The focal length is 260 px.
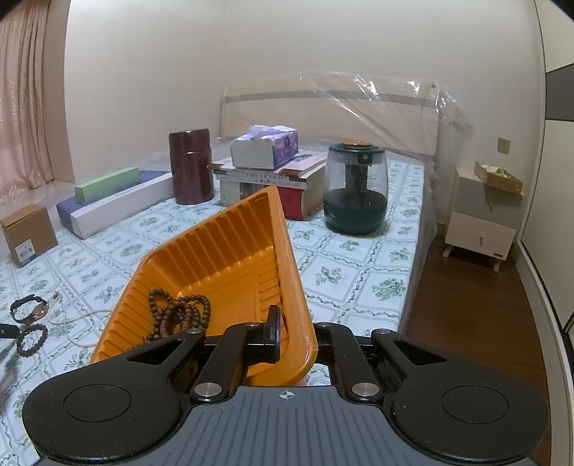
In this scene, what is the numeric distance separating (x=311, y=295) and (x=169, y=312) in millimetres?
173

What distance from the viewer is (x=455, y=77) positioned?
1084 mm

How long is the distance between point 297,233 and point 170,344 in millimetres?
416

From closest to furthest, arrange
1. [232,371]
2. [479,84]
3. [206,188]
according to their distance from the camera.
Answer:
[232,371], [206,188], [479,84]

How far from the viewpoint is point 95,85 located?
3.133 ft

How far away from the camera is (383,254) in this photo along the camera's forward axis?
0.410 metres

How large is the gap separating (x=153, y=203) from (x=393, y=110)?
1.355 metres

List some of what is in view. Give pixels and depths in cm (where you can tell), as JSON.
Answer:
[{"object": "green humidifier", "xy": [355, 190], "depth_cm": 44.2}, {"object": "tissue box", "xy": [266, 147], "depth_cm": 48.1}, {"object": "orange tray", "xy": [222, 251], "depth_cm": 33.2}, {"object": "nightstand", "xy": [481, 222], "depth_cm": 111.5}, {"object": "bead string", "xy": [176, 312]}]

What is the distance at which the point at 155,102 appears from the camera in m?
1.344

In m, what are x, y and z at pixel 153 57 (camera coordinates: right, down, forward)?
(-0.819, -1.168, 1.186)

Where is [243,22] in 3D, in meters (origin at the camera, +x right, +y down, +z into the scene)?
(-0.327, -1.697, 1.469)

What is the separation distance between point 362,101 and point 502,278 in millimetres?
1314

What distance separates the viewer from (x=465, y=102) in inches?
44.22

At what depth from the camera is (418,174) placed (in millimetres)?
908

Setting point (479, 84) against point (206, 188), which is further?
point (479, 84)

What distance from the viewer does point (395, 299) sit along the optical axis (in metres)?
0.310

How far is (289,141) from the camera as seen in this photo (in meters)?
0.536

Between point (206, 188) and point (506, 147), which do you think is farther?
point (506, 147)
